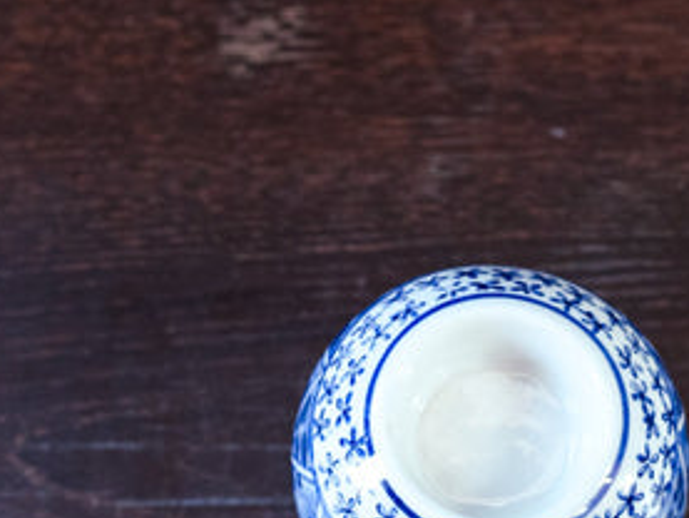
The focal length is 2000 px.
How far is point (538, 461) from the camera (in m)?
0.48
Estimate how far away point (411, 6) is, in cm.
60.6
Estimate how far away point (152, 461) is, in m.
0.53
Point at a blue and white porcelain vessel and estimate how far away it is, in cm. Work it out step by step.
Position in the image: (491, 461)
Endpoints: (297, 432), (685, 491)
Size in the image = √((685 − 297)² + (491 − 432)²) = 392 px
True size ≈ 9.0 cm
Depth = focal length × true size ÷ size in the image = 2000 × 9.0 ÷ 392 = 45.9 cm
